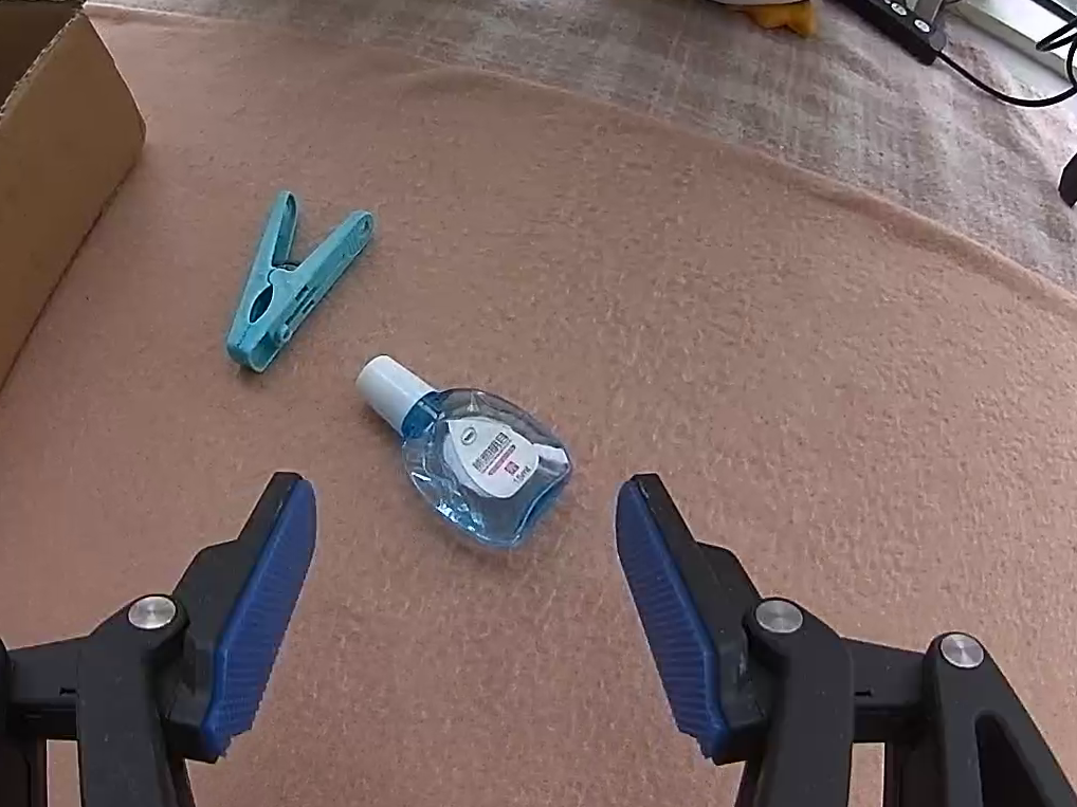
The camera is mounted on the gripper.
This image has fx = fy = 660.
If a tool sweeps the teal clothespin at pixel (280, 292) rightward in the camera image, does the teal clothespin at pixel (280, 292) get closer to the little bottle at pixel (474, 454)?
[a] no [b] yes

b

If the little bottle at pixel (474, 454) were pushed directly away from the teal clothespin at pixel (280, 292), would it move to the right or left in the image?
[a] right [b] left

a

